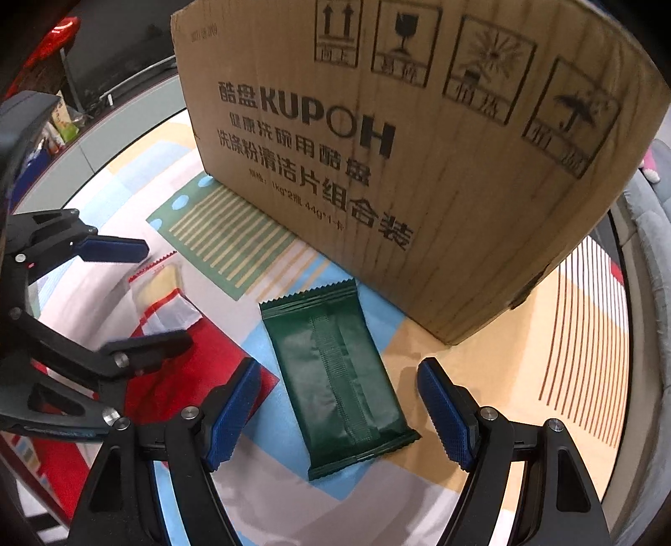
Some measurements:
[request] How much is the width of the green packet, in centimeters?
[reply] 4.7
